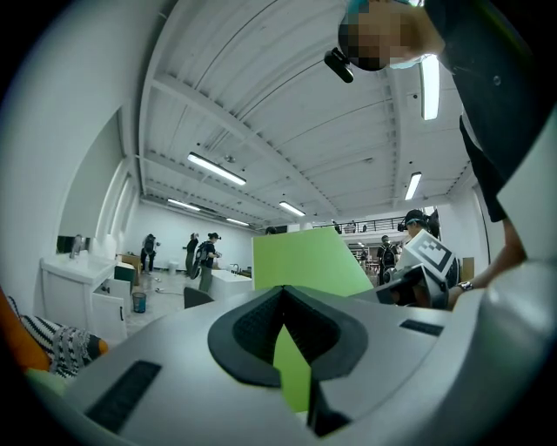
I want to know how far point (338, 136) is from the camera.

1.65 m.

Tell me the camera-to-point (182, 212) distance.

4.19 m.

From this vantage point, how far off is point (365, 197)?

3.32 m.

